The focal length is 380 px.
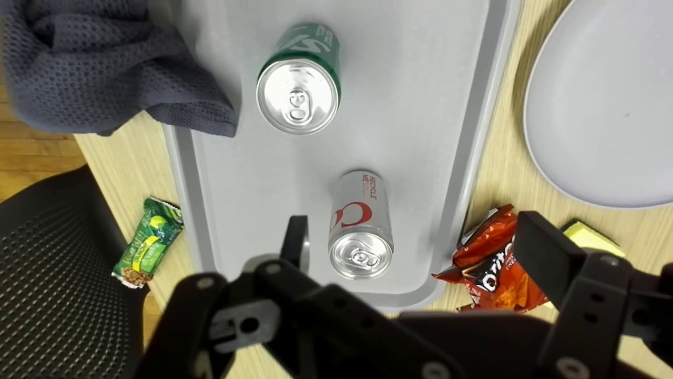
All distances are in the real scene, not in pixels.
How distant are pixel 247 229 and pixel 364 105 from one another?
0.20 meters

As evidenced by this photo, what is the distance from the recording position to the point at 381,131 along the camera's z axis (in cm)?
37.6

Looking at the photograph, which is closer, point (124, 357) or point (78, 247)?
point (78, 247)

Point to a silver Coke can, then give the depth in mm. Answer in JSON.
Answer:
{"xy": [363, 227], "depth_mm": 316}

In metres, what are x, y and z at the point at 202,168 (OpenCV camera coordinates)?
(-0.145, -0.018, 0.404)

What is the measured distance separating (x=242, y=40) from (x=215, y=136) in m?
0.10

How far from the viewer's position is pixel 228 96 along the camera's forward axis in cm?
36.2

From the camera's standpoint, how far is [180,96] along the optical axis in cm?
32.0

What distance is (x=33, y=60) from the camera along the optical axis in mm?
283

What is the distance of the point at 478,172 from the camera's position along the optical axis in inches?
15.78

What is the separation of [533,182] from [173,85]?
1.188 feet

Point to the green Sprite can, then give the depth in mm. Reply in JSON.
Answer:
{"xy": [299, 78], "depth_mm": 244}

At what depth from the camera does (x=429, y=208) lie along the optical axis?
0.42m

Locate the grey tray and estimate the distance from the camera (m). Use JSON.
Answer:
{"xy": [252, 173], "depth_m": 0.406}

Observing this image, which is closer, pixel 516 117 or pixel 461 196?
pixel 516 117

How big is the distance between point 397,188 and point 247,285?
31.3cm

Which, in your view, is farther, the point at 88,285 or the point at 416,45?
the point at 88,285

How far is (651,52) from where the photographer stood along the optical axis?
32.9cm

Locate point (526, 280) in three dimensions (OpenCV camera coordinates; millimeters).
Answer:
(203, 104, 419)

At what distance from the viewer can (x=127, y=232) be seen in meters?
0.46
